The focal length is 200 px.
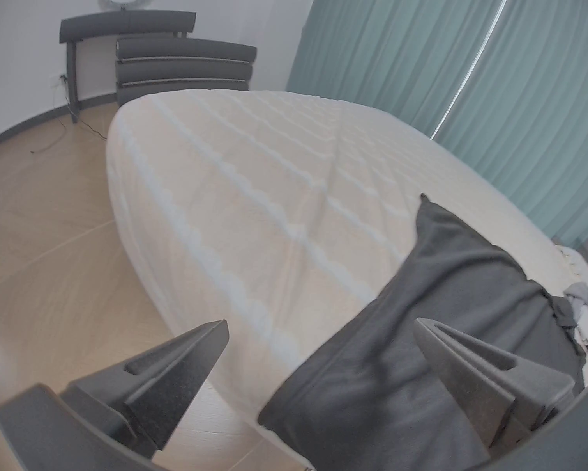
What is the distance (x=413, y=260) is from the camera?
18.0cm

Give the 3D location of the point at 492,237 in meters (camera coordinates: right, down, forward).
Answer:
(0.427, 0.010, 0.315)

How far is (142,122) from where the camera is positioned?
0.249 metres

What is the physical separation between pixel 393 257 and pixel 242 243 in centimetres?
15.0

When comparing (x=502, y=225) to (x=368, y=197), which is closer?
(x=368, y=197)

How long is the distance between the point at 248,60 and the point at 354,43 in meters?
0.977

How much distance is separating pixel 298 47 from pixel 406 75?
1.198m

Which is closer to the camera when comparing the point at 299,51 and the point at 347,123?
the point at 347,123

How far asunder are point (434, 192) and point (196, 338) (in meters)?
0.455

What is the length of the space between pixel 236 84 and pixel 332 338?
2.168 m

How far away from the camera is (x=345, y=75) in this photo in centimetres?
148.5

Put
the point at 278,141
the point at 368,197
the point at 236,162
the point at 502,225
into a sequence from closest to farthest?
the point at 236,162 < the point at 368,197 < the point at 278,141 < the point at 502,225

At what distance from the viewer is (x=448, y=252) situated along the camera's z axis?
0.716ft

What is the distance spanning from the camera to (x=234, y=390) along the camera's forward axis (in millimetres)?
120

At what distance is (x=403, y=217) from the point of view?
0.250 m

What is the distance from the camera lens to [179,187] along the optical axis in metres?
0.188

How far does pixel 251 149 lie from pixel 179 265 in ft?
0.588

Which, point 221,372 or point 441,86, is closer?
point 221,372

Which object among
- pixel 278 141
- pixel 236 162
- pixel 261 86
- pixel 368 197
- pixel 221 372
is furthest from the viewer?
pixel 261 86

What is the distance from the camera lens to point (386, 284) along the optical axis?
17.0cm

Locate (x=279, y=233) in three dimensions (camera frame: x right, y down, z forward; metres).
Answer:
(-0.013, -0.001, 0.179)

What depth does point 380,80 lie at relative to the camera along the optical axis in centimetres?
130.7

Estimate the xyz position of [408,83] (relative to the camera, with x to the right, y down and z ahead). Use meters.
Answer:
(0.867, -1.193, 1.176)
